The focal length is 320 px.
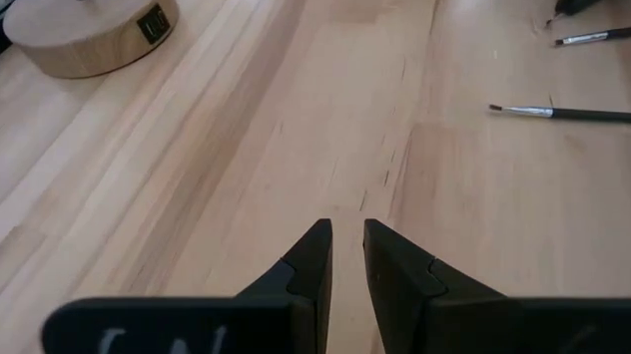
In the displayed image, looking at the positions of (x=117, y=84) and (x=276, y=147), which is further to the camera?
(x=117, y=84)

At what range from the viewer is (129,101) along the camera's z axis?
0.26 meters

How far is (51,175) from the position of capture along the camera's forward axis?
22.6 cm

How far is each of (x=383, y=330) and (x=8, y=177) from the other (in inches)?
11.00

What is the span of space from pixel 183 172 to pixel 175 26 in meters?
0.17

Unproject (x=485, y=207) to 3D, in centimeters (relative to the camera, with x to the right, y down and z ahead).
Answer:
(9.8, 1.8, 18.3)

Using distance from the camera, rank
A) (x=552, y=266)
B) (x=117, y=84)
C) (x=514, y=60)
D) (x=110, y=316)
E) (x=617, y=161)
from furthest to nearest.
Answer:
(x=117, y=84) > (x=514, y=60) > (x=617, y=161) > (x=552, y=266) > (x=110, y=316)

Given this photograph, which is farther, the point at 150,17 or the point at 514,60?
the point at 150,17

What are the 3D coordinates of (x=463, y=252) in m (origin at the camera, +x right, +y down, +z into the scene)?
(0.079, 0.041, 0.171)

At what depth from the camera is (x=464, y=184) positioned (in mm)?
192

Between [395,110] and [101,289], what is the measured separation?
21.3 cm

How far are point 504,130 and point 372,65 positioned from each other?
10.7cm

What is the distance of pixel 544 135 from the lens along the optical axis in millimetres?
204

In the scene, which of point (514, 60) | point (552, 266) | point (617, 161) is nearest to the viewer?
point (552, 266)

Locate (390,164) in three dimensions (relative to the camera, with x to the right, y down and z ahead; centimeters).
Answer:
(4.8, -0.8, 20.4)

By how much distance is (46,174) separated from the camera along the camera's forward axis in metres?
0.23

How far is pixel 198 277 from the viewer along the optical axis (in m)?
0.18

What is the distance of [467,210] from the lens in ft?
0.60

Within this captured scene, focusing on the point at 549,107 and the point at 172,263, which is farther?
the point at 549,107

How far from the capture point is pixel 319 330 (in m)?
0.07

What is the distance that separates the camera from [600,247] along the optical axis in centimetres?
16.5

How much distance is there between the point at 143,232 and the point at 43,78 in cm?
20.2

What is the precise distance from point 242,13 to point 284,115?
14.1 centimetres
